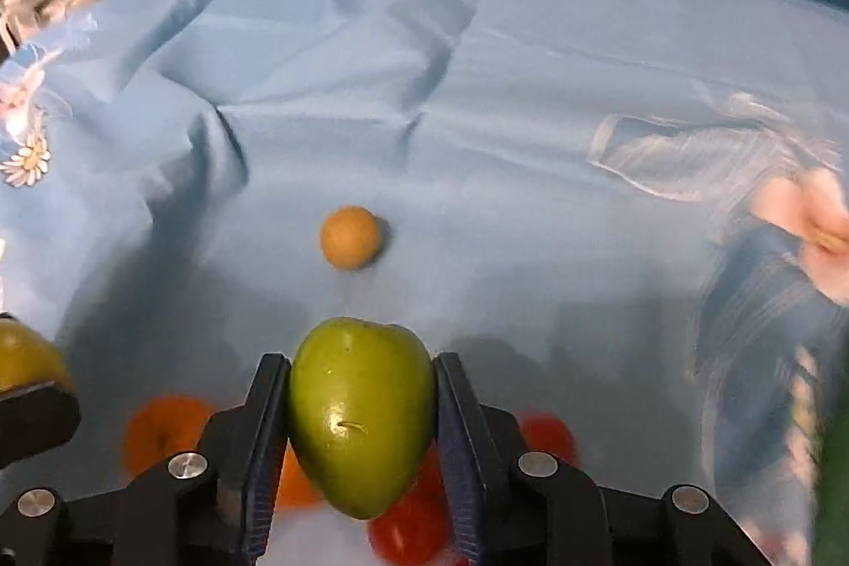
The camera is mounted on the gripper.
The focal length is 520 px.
closer one (the green fruit at <361, 380>, the blue cloth): The green fruit.
gripper opening for the small orange fruit at <352, 232>: 1.0 inches.
